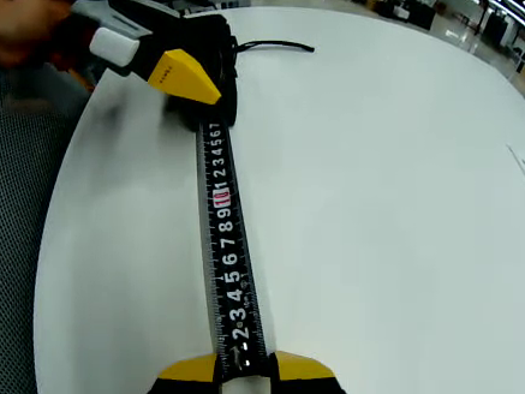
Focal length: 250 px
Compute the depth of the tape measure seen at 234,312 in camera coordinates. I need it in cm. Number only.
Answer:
12.2
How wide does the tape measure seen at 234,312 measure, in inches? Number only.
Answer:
0.9
